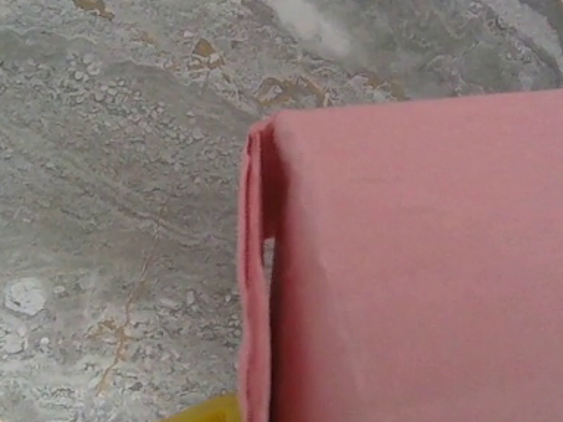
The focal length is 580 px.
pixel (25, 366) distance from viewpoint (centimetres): 15.3
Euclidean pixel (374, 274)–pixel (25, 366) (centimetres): 11.7
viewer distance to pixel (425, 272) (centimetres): 7.7
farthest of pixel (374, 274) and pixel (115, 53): pixel (115, 53)
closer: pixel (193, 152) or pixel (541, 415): pixel (541, 415)
